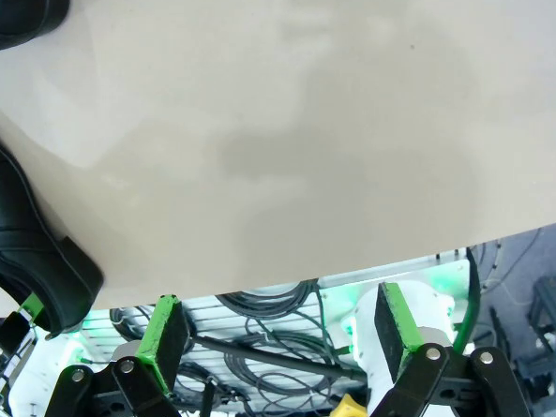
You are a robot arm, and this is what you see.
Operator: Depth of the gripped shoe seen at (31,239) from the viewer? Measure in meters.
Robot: Approx. 0.284 m.
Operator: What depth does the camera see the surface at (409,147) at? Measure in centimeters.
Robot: Approx. 24.3 cm.
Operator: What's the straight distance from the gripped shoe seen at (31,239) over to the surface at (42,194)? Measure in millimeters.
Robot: Approx. 54 mm.
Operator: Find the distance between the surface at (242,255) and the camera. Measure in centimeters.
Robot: Approx. 31.5 cm.
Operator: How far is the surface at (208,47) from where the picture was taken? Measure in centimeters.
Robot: Approx. 22.2 cm.
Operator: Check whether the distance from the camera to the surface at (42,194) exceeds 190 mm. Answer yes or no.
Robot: Yes.
